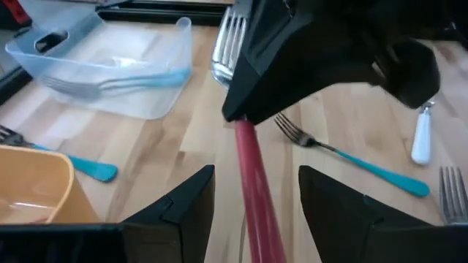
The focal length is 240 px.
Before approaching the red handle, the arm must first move 0.2 cm right and 1.8 cm down.
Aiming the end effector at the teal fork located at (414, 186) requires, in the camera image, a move down.
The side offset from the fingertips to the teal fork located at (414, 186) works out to 17.1 cm right.
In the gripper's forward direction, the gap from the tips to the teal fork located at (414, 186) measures 10.9 cm.
